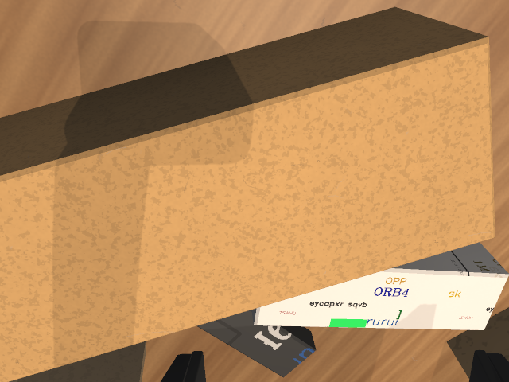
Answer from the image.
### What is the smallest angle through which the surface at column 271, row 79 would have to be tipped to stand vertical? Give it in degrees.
Around 0°

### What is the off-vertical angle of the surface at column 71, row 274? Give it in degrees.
Around 90°

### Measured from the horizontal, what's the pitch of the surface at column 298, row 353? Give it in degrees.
Around 0°

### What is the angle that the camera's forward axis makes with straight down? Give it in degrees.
Around 27°

